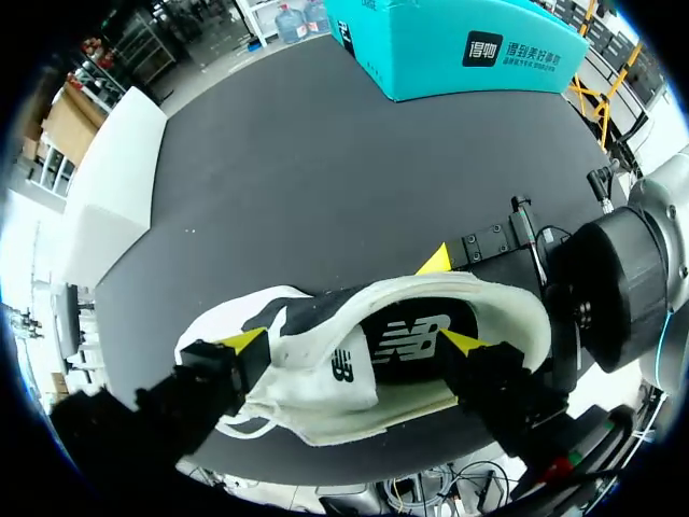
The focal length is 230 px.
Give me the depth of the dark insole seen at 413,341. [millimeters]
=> ~143mm
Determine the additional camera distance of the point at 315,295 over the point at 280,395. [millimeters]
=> ~92mm
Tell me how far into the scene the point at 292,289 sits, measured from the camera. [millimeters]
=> ~199mm
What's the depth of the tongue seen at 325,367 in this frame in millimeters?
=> ~108mm
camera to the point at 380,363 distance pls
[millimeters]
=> ~145mm
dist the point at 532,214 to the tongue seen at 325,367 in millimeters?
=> ~160mm
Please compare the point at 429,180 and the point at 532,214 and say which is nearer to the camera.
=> The point at 532,214
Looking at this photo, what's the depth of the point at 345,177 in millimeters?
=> ~220mm
